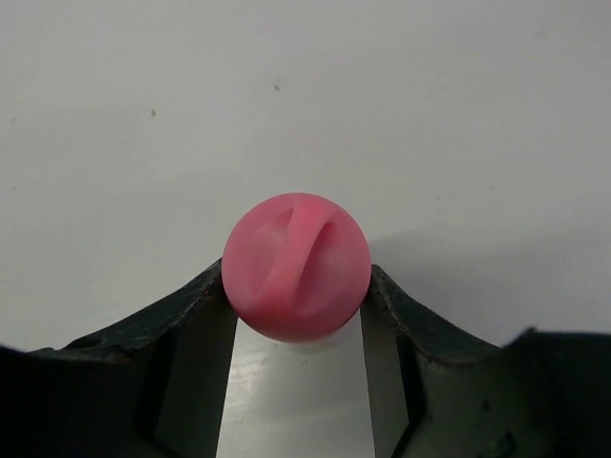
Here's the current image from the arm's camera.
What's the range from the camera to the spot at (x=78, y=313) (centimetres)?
About 23.3 centimetres.

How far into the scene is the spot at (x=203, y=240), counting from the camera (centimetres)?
About 24.1 centimetres.

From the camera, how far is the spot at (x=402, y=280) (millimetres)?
About 230 millimetres.

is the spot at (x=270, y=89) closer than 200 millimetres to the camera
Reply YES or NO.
NO.

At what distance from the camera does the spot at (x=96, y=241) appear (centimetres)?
About 24.4 centimetres.

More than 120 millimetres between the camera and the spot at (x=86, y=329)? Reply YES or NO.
YES.

